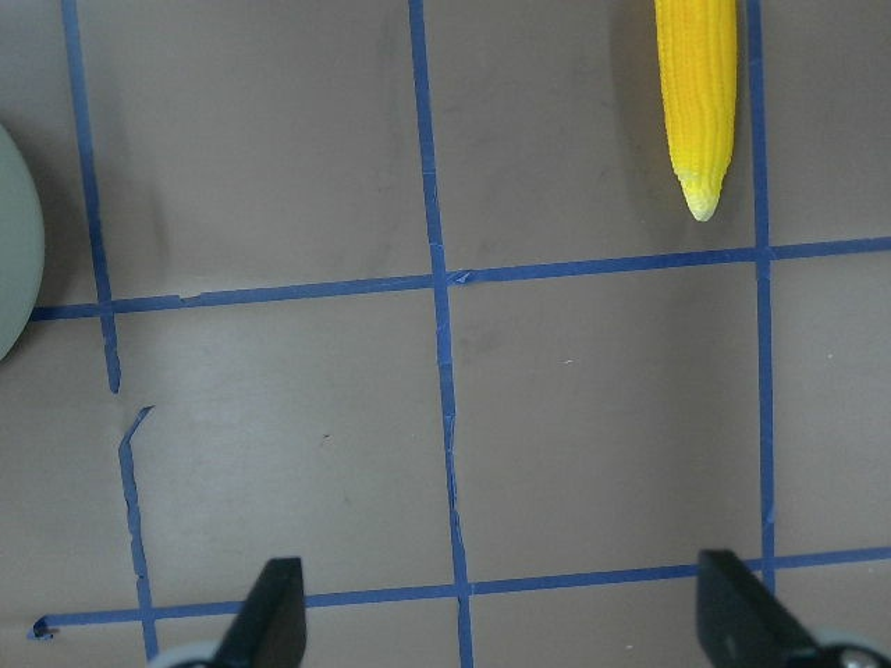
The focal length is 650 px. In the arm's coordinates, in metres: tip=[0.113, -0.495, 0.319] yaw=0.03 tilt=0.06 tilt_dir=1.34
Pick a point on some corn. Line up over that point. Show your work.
Corn: at (694, 28)
Where the gripper would land: (462, 394)
Offset right in the picture ~ 0.153 m
Offset up in the picture ~ 0.238 m
Picture right, in the arm's axes = (cos(yaw), sin(yaw)) = (cos(0.03), sin(0.03)) = (1.000, 0.030)
Picture up, in the arm's axes = (-sin(yaw), cos(yaw)) = (-0.030, 1.000)
Move = offset right * picture right + offset up * picture up = 0.153 * (1.000, 0.030) + 0.238 * (-0.030, 1.000) = (0.146, 0.243) m
Goal = tip + move = (0.113, -0.495) + (0.146, 0.243) = (0.259, -0.252) m
Distance to move = sqrt(0.146**2 + 0.243**2) = 0.283 m
Lined up before the move (within 0.02 m)? 0.283 >= 0.02, so no
